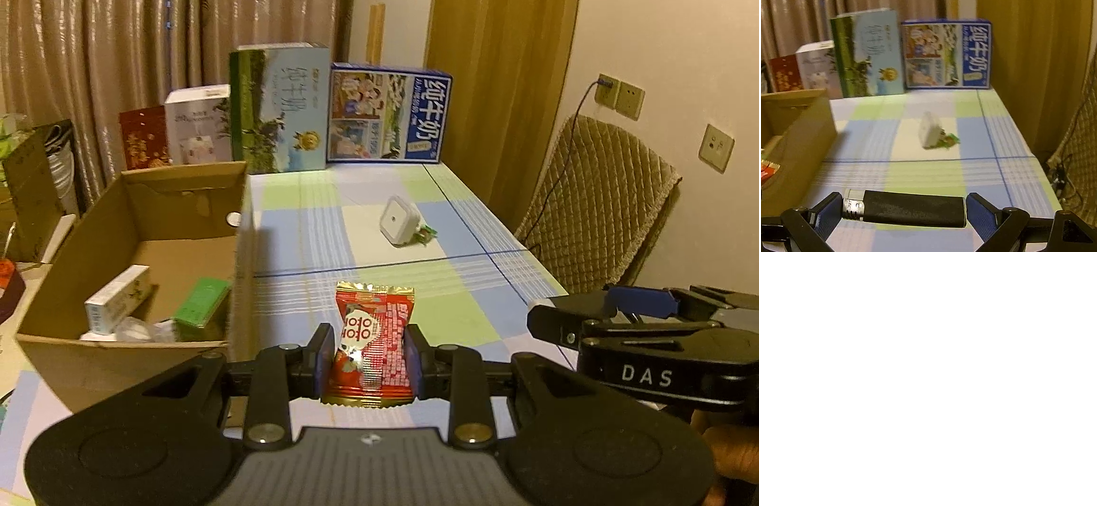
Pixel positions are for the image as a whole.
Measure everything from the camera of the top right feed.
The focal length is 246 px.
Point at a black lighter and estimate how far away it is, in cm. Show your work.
Pixel: (905, 208)
Edges: (843, 204), (965, 214)
Apparent size = sqrt((965 - 843)^2 + (214 - 204)^2) = 122 px
True size: about 7.1 cm
Depth = focal length * true size / apparent size = 246 * 7.1 / 122 = 14.3 cm
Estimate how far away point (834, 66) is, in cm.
74.6
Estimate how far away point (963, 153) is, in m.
0.520
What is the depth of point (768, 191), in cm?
32.4
